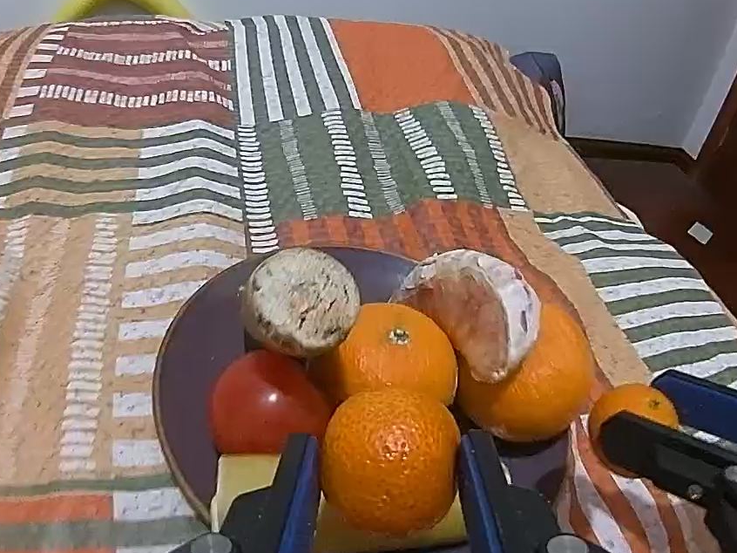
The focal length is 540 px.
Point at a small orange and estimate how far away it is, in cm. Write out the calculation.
Pixel: (388, 443)
Edge pixels: (384, 533), (393, 388)
Apparent span = sqrt((393 - 384)**2 + (533 - 388)**2) = 145 px
Real span ~ 3.2 cm
Distance = focal length * real span / apparent span = 540 * 3.2 / 145 = 11.9 cm
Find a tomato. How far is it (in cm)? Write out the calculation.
Pixel: (262, 400)
Edge pixels: (209, 402), (327, 402)
Apparent span = 327 - 209 = 118 px
Real span ~ 4.4 cm
Distance = focal length * real span / apparent span = 540 * 4.4 / 118 = 20.1 cm
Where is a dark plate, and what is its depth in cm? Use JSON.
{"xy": [205, 337], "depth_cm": 23.8}
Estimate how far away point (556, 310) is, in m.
0.24
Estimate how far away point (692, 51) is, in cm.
160.9
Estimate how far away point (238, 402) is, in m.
0.18
